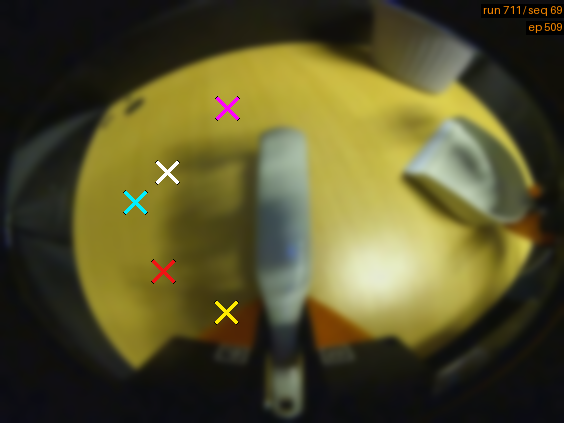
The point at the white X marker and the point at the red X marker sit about 13.0 centimeters from each other.
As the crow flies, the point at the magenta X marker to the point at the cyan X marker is 18.2 centimeters.
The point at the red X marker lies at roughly 16.8 centimeters from the camera.
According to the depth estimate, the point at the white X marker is 19.0 centimeters from the camera.
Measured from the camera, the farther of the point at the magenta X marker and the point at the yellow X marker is the point at the magenta X marker.
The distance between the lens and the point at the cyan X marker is 18.5 centimeters.
